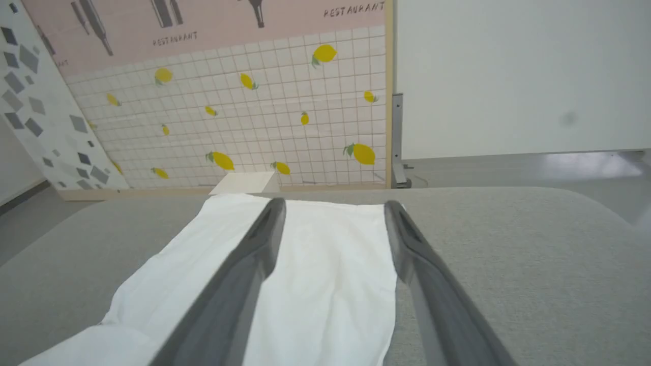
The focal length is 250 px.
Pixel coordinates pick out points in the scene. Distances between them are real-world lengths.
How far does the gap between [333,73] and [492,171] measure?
80.8 cm

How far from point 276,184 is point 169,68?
0.568 meters

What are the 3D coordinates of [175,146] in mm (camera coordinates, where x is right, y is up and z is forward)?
(-640, 152, 1048)

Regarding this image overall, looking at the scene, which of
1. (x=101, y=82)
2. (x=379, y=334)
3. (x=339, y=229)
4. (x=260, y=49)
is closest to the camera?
(x=379, y=334)

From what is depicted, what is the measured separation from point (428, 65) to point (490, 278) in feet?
2.718

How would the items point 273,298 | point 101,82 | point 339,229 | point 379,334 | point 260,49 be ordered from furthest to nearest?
point 101,82, point 260,49, point 339,229, point 273,298, point 379,334

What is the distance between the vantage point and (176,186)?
3.879ft

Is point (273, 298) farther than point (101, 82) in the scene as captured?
No

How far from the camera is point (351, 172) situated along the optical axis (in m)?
0.976

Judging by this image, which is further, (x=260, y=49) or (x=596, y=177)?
(x=596, y=177)

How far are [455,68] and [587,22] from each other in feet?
1.352

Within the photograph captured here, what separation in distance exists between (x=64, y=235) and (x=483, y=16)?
4.118 feet

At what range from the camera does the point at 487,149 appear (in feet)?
3.336

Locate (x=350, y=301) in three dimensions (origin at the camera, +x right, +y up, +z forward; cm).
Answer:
(2.6, -12.7, 26.4)

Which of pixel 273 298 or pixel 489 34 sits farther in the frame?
pixel 489 34

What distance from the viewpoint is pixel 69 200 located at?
1.392 metres

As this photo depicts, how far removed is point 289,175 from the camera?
3.409 ft

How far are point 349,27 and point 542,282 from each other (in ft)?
2.445

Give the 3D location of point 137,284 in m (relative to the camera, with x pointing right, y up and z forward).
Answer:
(-0.248, -0.135, 0.320)

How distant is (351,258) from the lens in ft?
1.028

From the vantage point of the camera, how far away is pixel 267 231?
9.1cm

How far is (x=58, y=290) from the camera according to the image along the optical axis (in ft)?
1.112

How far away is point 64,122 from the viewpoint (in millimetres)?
1059
